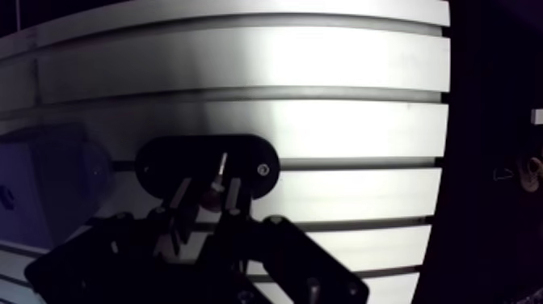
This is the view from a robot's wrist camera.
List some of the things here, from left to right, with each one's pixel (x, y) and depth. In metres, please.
- purple box: [52, 180]; 0.169 m
- black oval plate: [162, 163]; 0.208 m

